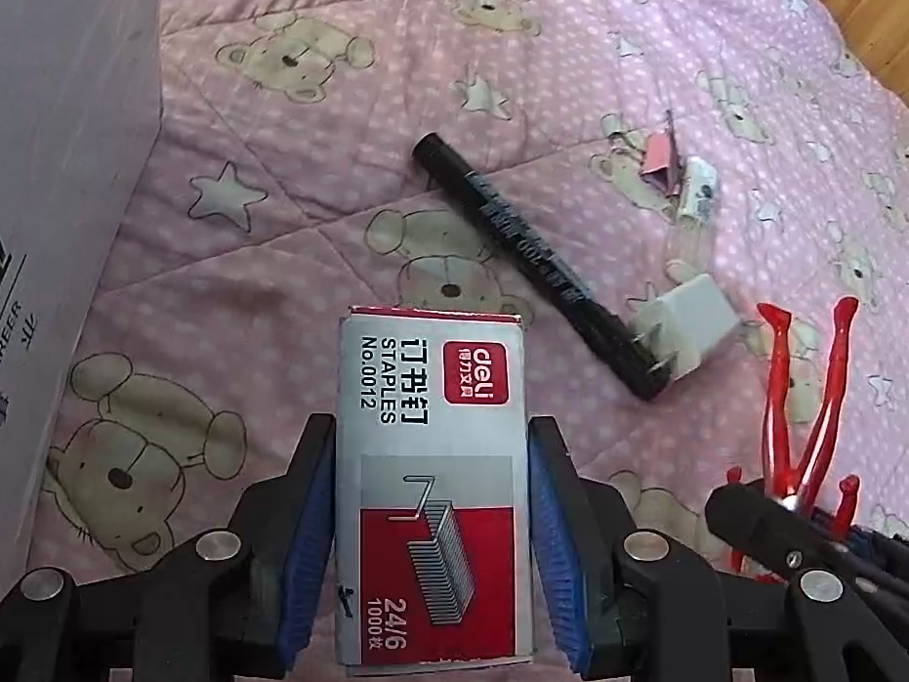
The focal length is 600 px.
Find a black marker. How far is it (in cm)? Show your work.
Position in the image: (449, 172)
Endpoints: (419, 141), (661, 390)
Size in the image = √((661 - 419)² + (390 - 141)²) = 347 px
Physical size ≈ 13.5 cm
Distance = focal length × physical size / size in the image = 600 × 13.5 / 347 = 23.3 cm
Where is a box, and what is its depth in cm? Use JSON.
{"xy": [433, 418], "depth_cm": 11.2}
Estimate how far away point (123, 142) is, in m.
0.167
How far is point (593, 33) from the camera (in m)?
0.334
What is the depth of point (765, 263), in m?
0.281
